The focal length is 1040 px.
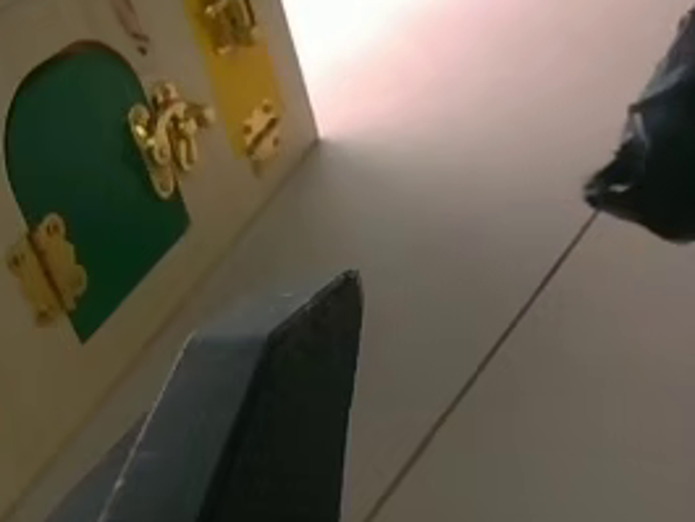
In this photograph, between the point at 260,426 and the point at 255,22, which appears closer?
the point at 260,426

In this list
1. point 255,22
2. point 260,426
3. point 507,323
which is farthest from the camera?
point 255,22

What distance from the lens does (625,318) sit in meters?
0.314

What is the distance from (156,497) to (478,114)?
418mm

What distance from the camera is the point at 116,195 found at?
34.4cm

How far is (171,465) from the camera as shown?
69 mm

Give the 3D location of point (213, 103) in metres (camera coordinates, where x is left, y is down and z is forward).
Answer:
(0.048, -0.059, 0.396)

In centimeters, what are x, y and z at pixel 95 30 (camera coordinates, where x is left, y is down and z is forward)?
(7.7, -7.2, 33.3)

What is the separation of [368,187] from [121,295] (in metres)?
0.124

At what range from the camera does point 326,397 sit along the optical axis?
0.294 feet

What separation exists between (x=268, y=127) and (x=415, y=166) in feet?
0.205

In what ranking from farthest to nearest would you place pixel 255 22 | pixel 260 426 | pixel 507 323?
pixel 255 22 > pixel 507 323 > pixel 260 426

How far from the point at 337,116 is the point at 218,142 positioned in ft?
0.361

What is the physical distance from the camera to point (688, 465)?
0.254m

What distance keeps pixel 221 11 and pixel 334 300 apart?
322 mm

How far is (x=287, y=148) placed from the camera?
0.448 m

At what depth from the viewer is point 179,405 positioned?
75 millimetres

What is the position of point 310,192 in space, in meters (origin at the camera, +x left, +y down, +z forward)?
(0.014, -0.029, 0.436)

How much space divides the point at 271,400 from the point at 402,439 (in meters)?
0.222

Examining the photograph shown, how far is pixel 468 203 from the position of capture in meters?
0.402

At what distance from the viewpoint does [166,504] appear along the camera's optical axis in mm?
66

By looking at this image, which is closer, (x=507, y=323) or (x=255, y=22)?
(x=507, y=323)
